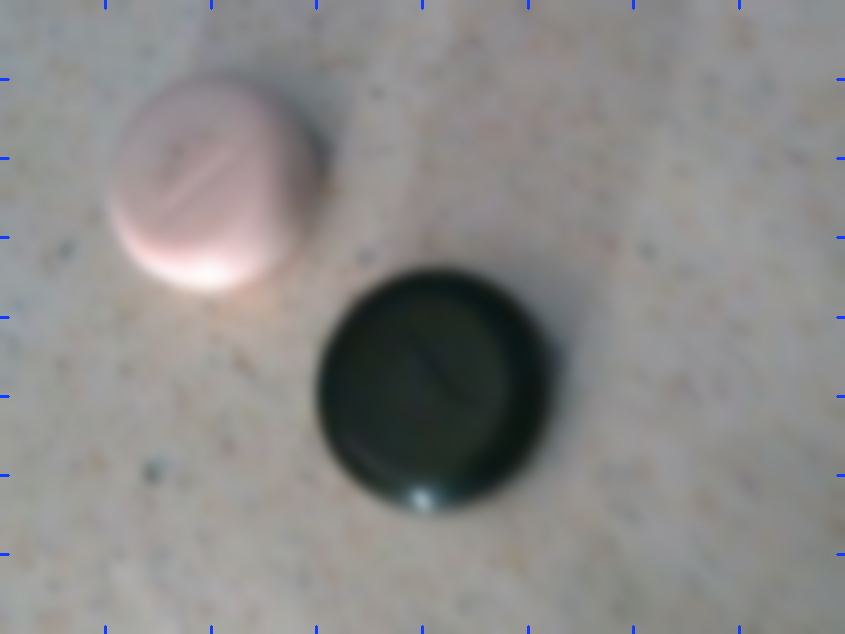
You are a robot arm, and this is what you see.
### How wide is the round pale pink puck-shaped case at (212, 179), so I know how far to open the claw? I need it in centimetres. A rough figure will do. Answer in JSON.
{"result_cm": 5}

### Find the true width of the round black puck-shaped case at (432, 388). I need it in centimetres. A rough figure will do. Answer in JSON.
{"result_cm": 5}

